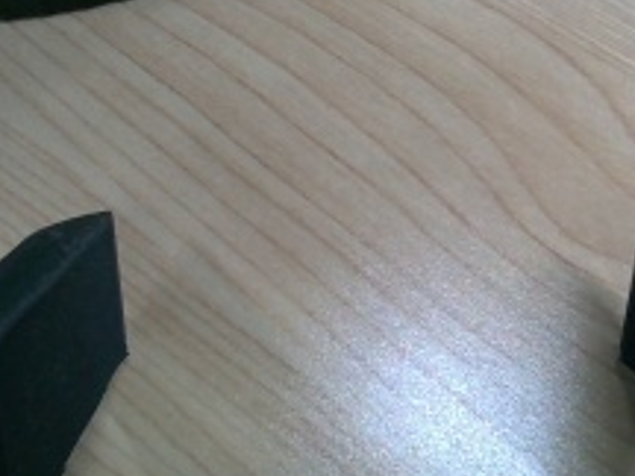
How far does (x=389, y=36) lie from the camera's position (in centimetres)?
13.2

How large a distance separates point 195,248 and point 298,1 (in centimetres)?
6.1

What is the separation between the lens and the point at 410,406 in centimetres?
10.0

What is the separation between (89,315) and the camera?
80 mm

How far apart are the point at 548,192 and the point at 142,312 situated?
0.07 meters

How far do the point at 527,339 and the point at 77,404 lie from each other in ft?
0.23

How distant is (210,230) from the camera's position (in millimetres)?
113

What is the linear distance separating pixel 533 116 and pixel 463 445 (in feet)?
0.21

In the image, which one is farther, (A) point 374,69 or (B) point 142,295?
(A) point 374,69

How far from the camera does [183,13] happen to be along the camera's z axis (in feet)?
0.44

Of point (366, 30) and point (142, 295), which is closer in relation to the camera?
point (142, 295)

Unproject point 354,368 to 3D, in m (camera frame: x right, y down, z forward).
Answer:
(0.006, 0.021, 0.102)

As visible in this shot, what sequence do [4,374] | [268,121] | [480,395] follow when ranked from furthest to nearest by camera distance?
[268,121] > [480,395] > [4,374]

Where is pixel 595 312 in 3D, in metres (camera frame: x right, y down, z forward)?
(0.046, 0.012, 0.106)

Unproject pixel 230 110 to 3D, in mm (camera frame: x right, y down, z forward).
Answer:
(-17, -25, 124)

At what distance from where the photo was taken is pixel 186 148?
12.1 cm

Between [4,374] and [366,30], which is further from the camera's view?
[366,30]

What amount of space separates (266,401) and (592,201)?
0.222 feet

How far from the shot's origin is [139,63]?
130 mm

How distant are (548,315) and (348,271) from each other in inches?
1.33

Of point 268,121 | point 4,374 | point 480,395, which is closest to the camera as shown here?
point 4,374

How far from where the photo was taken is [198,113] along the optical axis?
124 millimetres

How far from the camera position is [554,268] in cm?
11.0
